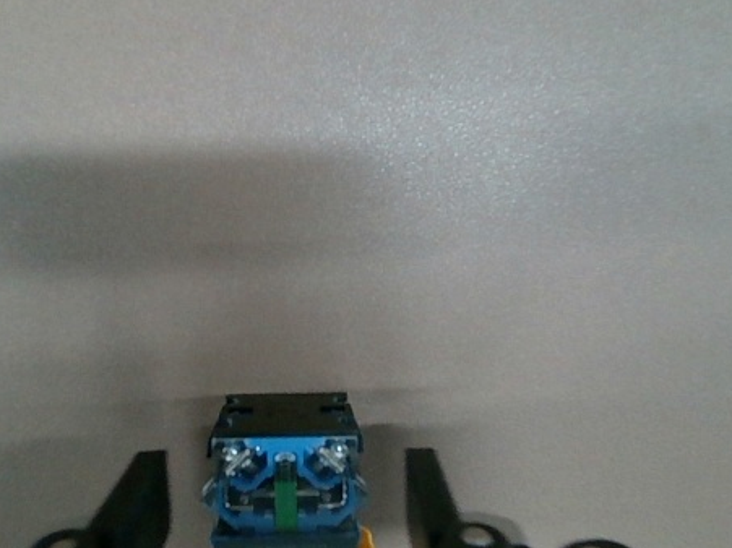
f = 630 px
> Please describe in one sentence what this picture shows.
A blue and black component with metal screws and a green strip sits between two black gripper fingers, against a plain grey surface.
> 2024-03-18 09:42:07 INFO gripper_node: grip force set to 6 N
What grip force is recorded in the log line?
The recorded grip force is 6 N.
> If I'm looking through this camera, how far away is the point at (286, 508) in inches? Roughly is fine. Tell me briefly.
5 inches from the camera.
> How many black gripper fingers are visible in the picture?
There are two black gripper fingers visible.
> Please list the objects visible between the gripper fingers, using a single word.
Component
